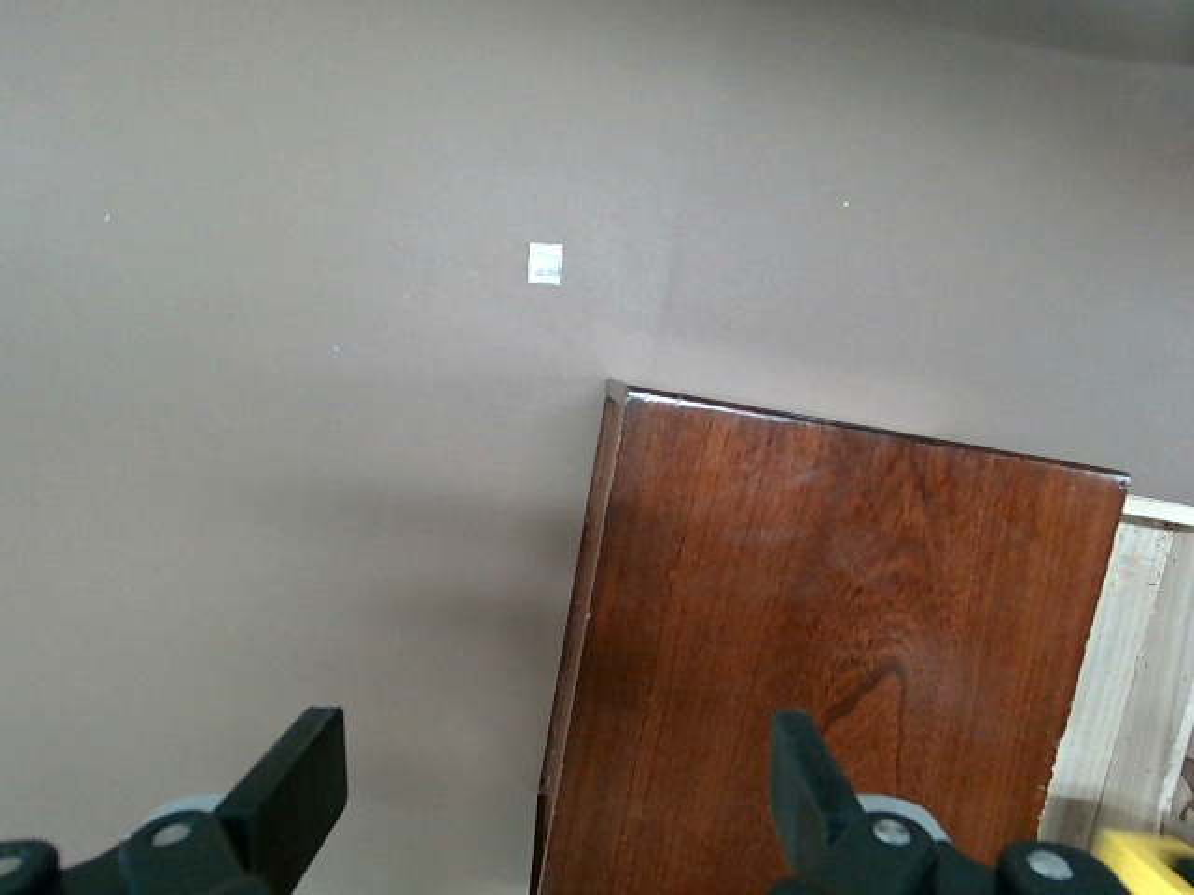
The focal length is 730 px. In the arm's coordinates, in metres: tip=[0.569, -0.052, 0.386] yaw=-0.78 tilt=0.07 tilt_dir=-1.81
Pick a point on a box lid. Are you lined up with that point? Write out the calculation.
Box lid: at (819, 634)
Spot straight below the gripper: (571, 461)
Offset right in the image ≈ 0.123 m
Offset up in the image ≈ -0.057 m
Image right, in the arm's axes = (cos(yaw), sin(yaw)) = (cos(-0.78), sin(-0.78)) = (0.711, -0.703)
Image up, in the arm's axes = (-sin(yaw), cos(yaw)) = (0.703, 0.711)
Move = offset right × image right + offset up × image up = 0.123 × (0.711, -0.703) + (-0.057) × (0.703, 0.711) = (0.047, -0.127) m
New position = tip + move = (0.569, -0.052) + (0.047, -0.127) = (0.616, -0.179) m
Length of the move = √(0.047² + (-0.127)²) = 0.135 m
Lined up (within 0.02 m)? 0.135 ≥ 0.02, so no
